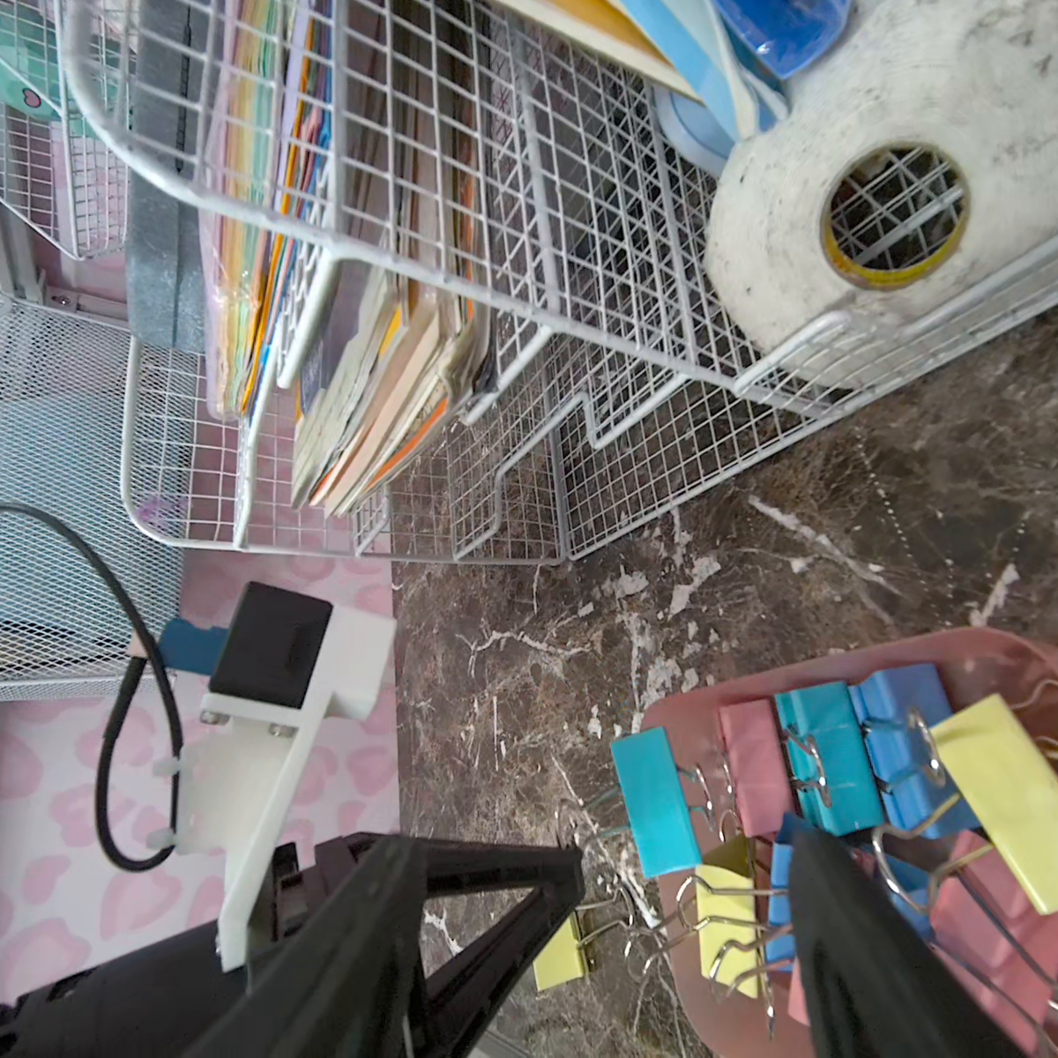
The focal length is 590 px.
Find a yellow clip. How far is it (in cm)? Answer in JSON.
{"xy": [1041, 831], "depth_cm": 16.2}
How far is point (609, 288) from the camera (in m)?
0.189
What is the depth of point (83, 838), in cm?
56.6
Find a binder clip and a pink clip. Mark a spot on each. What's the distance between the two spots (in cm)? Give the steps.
Binder clip: at (824, 736), depth ≈ 22.8 cm
Pink clip: at (748, 721), depth ≈ 26.0 cm
Offset in the image plane ≈ 2.2 cm
Depth offset = 26.0 - 22.8 = 3.2 cm
Total distance = √(offset in the image plane² + depth offset²) = √(2.2² + 3.2²) = 3.9 cm
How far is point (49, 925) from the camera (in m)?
0.537
